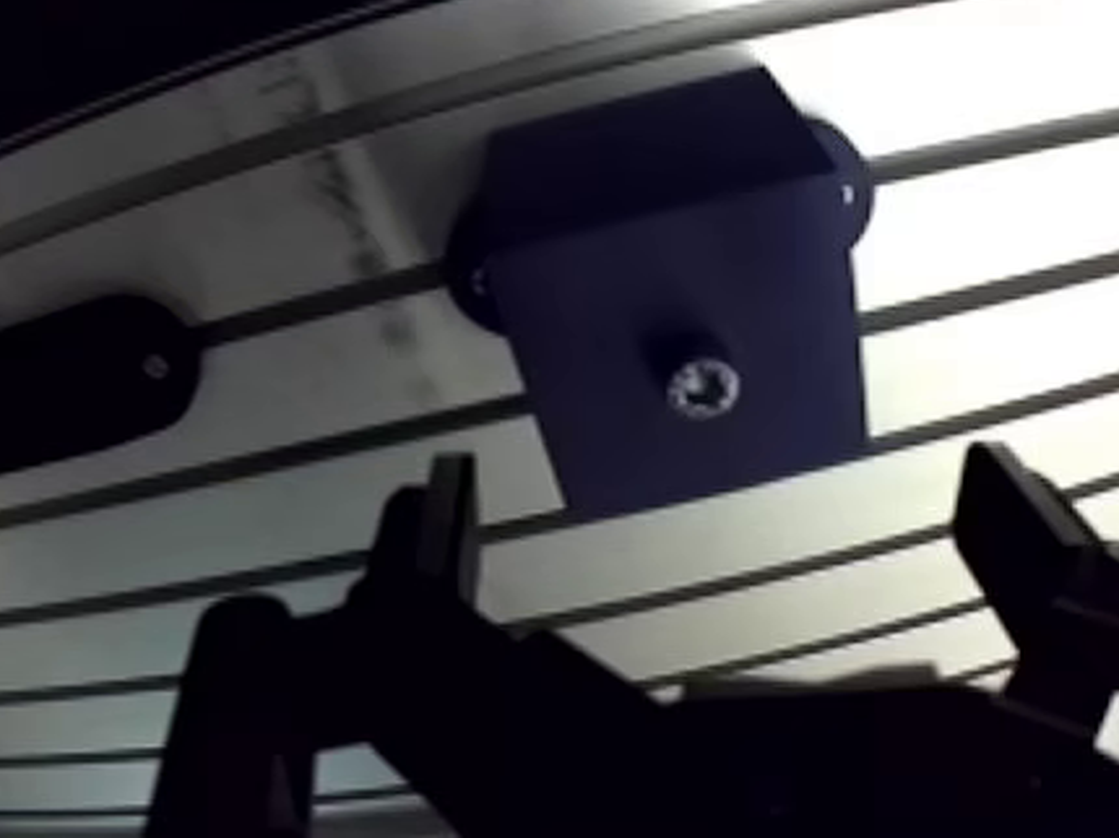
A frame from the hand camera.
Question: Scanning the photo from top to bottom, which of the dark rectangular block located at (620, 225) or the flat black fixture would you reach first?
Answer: the dark rectangular block

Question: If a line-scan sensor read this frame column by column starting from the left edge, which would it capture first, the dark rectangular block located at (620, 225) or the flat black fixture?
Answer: the flat black fixture

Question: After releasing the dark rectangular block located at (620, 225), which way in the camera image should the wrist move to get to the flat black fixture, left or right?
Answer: left

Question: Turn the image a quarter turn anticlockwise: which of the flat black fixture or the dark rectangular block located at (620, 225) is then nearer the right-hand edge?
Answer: the flat black fixture

